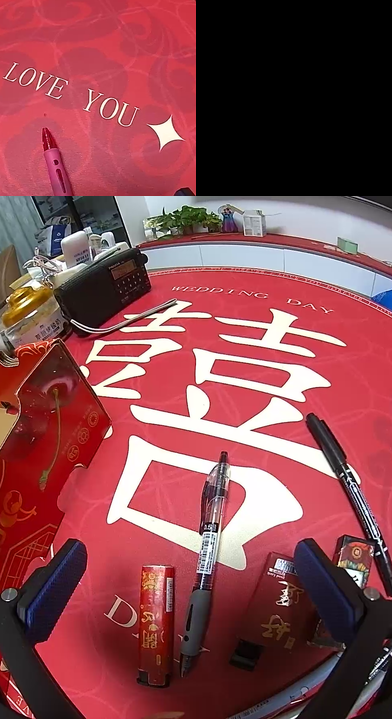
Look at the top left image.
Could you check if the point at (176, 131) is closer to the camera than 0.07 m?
No.

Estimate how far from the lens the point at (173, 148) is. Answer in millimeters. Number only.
150

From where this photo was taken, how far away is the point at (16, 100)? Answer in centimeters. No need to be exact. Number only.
17

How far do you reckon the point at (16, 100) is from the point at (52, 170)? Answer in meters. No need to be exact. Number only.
0.07

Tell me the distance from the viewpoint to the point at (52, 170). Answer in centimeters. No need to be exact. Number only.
13

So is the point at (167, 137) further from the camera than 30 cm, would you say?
No.

